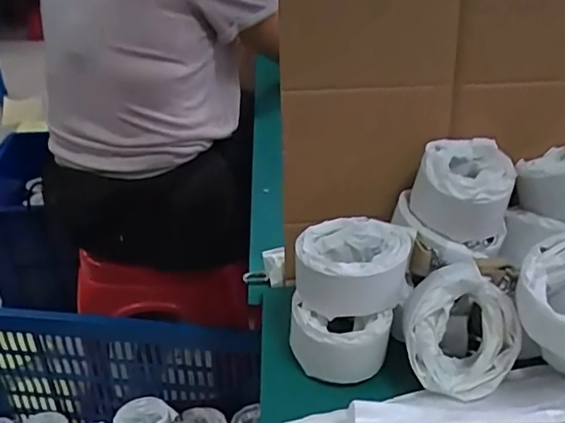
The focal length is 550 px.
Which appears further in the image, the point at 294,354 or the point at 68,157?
the point at 68,157

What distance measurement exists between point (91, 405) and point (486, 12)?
41.13 inches

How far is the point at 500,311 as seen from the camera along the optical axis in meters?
0.434

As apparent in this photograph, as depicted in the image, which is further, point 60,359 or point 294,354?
point 60,359

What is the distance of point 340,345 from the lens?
44.4 cm

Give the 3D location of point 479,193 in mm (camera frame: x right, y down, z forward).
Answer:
(160, -15, 451)

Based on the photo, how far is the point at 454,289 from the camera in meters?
0.437

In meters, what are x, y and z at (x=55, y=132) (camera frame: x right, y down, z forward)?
(-0.400, -0.140, 0.975)

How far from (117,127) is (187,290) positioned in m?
0.321

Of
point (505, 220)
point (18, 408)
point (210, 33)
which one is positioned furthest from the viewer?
point (18, 408)

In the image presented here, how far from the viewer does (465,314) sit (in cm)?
48.4

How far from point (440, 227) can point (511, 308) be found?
9.2 centimetres

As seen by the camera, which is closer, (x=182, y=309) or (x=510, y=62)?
(x=510, y=62)

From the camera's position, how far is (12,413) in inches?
44.68

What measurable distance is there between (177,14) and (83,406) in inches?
31.61

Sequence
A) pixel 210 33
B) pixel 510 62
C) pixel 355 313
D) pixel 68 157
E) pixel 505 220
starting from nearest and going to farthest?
1. pixel 355 313
2. pixel 505 220
3. pixel 510 62
4. pixel 210 33
5. pixel 68 157

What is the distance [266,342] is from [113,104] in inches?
21.10

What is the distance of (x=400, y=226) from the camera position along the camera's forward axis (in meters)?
0.502

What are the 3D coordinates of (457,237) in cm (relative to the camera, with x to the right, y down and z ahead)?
(15.3, 2.3, 48.4)

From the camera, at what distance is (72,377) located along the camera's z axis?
1.090m

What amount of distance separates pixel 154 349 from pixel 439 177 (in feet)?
2.397

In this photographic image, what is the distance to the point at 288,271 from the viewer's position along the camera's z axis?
572 millimetres

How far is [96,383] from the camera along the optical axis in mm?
1090
